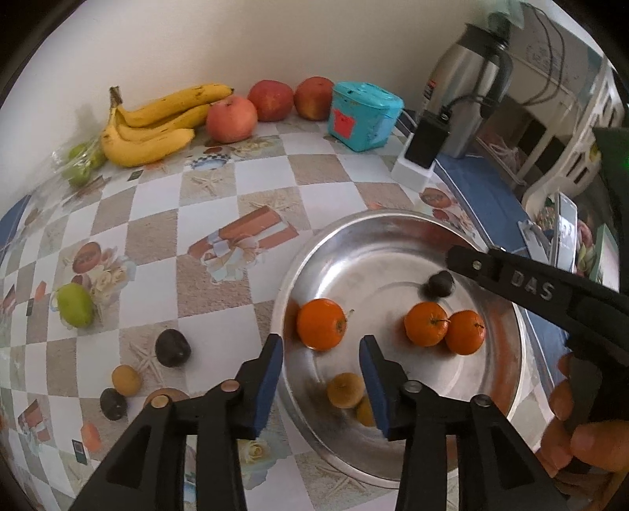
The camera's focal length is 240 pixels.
Operator: What's the depth to point (249, 393)? No need to be exact. Write numbers in words.
Robot: eight centimetres
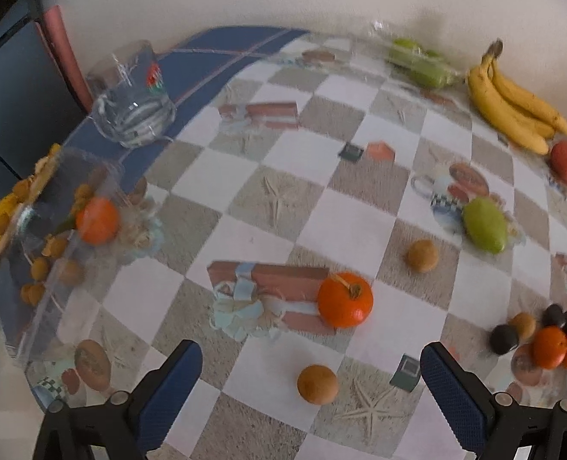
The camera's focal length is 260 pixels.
Operator: What's the depth to point (100, 375)? No need to be exact. Write numbers in words.
Robot: sixteen centimetres
